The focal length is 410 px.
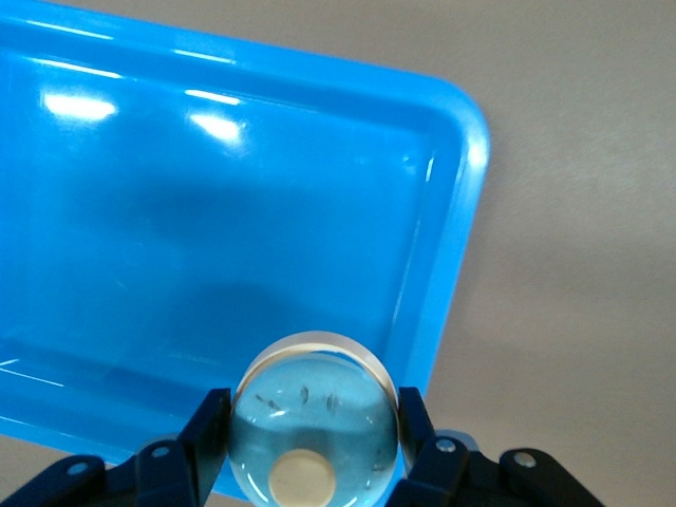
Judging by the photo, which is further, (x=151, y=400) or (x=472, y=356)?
(x=151, y=400)

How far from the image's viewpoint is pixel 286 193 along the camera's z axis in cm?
24.5

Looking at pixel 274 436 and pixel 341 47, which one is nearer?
pixel 274 436

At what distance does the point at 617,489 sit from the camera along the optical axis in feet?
0.85

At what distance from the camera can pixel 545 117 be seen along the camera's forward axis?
227 millimetres

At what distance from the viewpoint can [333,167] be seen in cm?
24.0

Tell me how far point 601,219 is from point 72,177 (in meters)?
0.32

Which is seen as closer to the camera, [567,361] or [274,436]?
[274,436]

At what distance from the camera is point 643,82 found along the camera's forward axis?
0.716 feet

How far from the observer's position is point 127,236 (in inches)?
10.33

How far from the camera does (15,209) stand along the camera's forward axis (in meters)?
0.27

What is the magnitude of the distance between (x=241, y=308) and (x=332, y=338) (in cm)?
12.6

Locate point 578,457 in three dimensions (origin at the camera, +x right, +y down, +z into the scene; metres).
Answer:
(0.152, 0.130, 0.259)

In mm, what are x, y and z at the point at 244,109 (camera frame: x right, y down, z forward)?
(-57, -86, 240)

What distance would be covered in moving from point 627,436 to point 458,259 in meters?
0.17

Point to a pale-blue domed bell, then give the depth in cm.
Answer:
(315,419), 12.3 cm

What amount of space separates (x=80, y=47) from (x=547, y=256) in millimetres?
292

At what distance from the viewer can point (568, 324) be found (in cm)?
24.5
